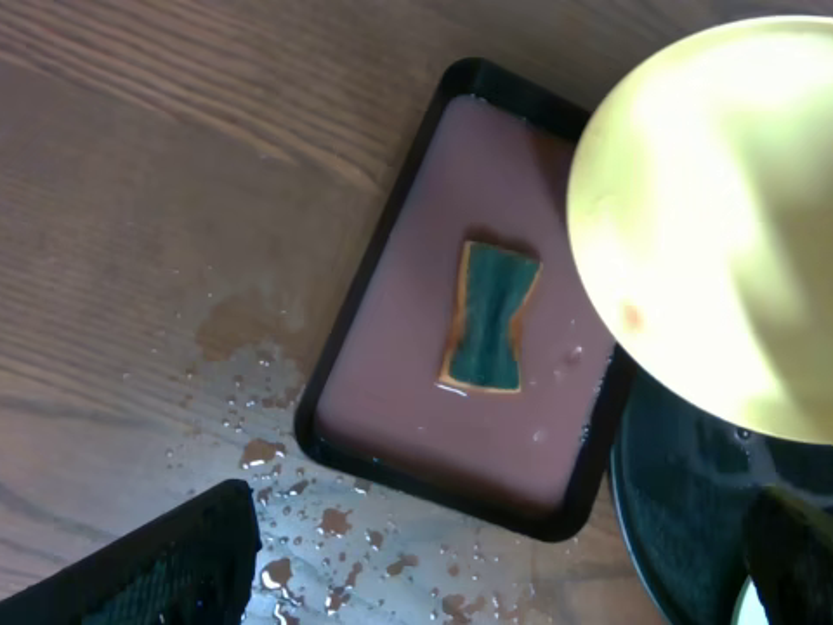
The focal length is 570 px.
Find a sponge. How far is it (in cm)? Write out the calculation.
Pixel: (500, 271)
Opposite edges: (478, 389), (503, 249)
Size in the image = √((503 − 478)² + (389 − 249)²) = 142 px
Physical size ≈ 8.9 cm
Depth = focal length × physical size / size in the image = 570 × 8.9 / 142 = 35.7 cm
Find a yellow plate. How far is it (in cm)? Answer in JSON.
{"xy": [813, 167], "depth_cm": 20.1}
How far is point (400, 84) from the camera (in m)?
0.39
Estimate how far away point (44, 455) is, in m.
0.32
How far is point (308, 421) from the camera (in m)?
0.34
